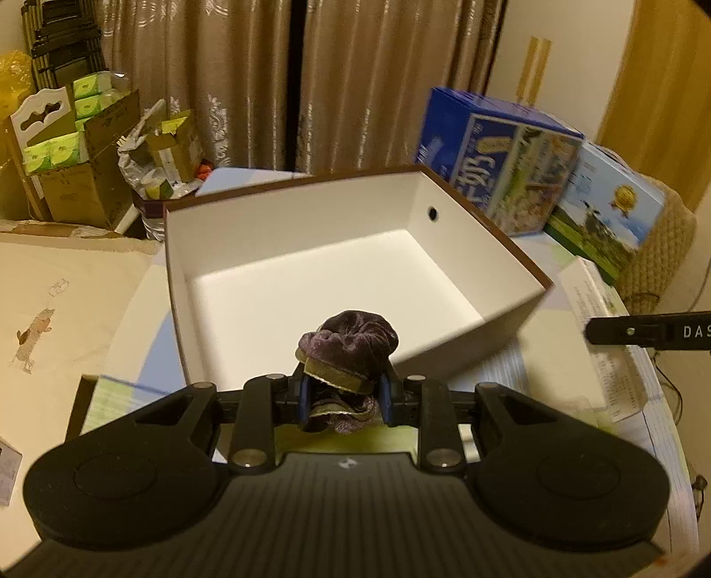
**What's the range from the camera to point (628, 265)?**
0.471 m.

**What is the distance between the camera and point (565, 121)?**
0.624 m.

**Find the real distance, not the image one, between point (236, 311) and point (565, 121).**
0.839 m.

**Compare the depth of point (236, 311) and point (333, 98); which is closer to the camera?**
Point (236, 311).

